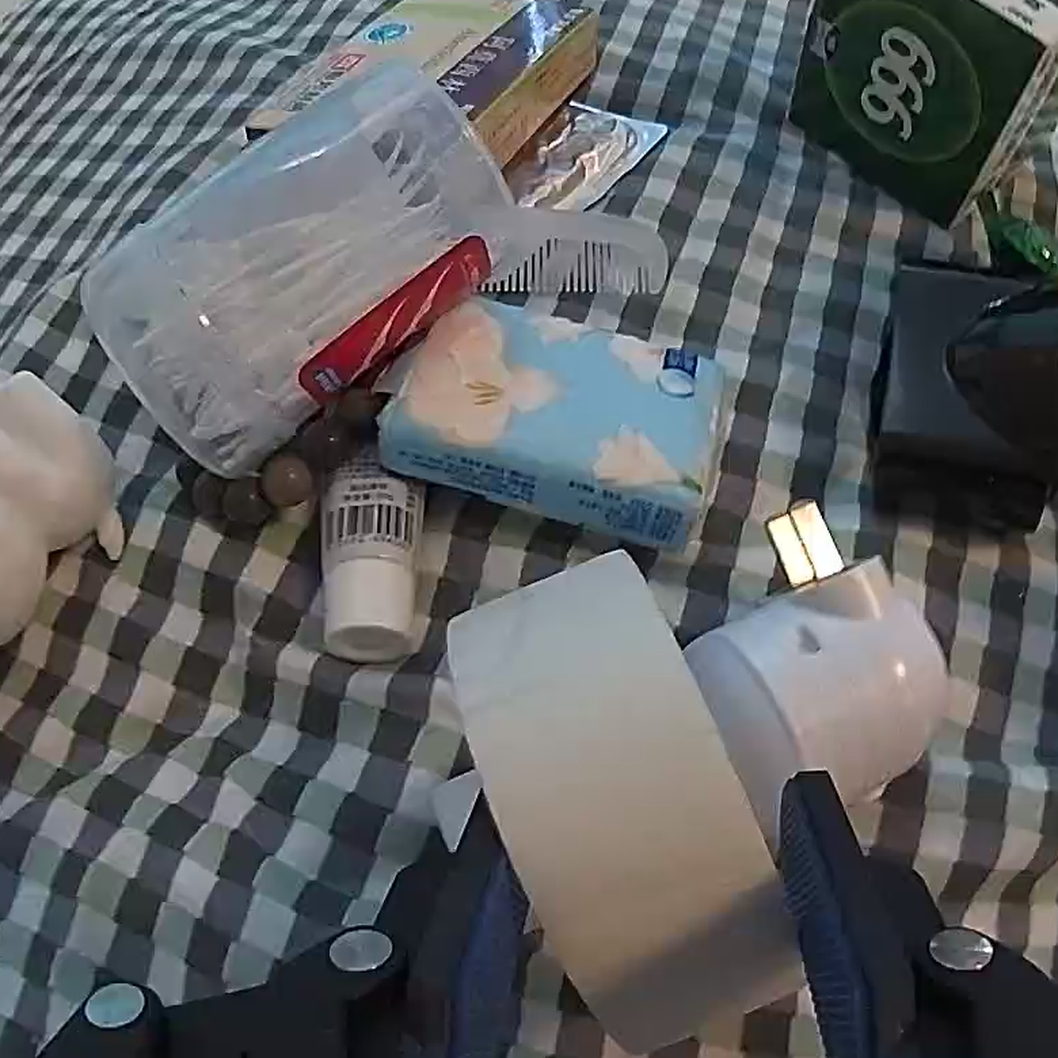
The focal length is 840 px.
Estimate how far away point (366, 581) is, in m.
0.172
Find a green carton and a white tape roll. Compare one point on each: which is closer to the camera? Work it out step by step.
Green carton: pixel (954, 37), depth ≈ 19.9 cm
White tape roll: pixel (615, 795), depth ≈ 10.1 cm
Compare the depths: 10.1 < 19.9
Answer: white tape roll
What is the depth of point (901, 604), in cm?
15.9
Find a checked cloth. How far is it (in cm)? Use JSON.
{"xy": [162, 795], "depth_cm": 15.0}
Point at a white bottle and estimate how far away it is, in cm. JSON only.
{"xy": [373, 514], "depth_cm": 17.9}
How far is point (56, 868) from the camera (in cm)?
13.4
